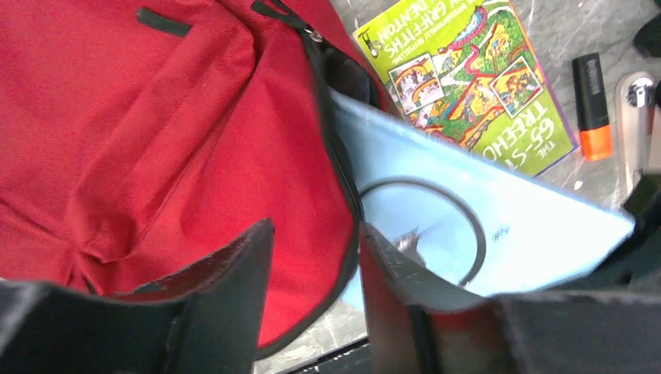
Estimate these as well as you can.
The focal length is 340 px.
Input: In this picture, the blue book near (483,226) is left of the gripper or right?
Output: Right
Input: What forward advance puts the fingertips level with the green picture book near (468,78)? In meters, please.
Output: 0.174 meters
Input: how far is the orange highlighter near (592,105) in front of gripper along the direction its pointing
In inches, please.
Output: 7.7 inches
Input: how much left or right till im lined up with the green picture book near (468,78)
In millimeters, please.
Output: Right 123 millimeters
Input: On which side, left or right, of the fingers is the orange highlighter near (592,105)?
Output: Right
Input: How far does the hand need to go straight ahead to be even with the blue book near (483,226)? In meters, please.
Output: 0.029 meters
